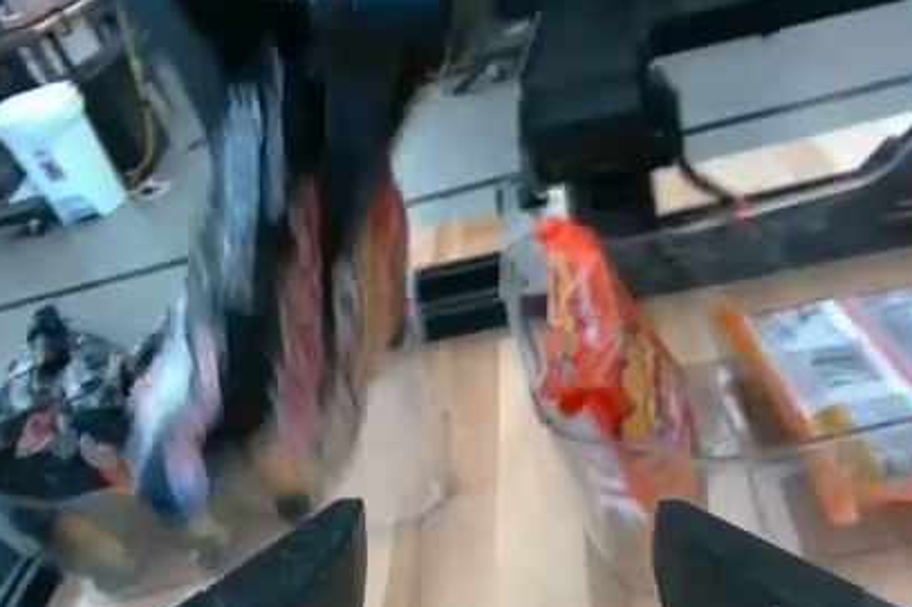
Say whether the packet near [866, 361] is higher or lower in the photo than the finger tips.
higher
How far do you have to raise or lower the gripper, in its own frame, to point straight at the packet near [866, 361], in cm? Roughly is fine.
down by 4
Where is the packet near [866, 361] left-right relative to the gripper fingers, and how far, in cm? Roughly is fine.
right by 18
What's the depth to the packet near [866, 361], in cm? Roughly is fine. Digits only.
32
